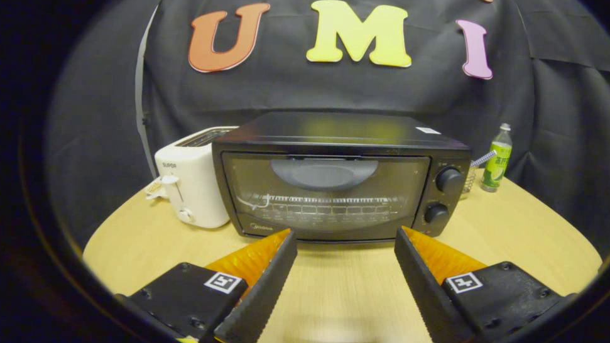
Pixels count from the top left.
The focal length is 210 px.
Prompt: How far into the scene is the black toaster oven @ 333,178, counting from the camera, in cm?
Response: Approx. 22.1 centimeters.

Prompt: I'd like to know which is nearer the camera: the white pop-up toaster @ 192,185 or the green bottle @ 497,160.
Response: The white pop-up toaster.

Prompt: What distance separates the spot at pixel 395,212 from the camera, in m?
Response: Approx. 0.237 meters.

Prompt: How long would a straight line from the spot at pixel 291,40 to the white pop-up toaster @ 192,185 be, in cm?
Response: Approx. 55.3 centimeters.

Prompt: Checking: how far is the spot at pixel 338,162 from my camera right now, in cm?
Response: Approx. 21.2 centimeters.

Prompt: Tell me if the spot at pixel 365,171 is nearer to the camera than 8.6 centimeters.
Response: No.

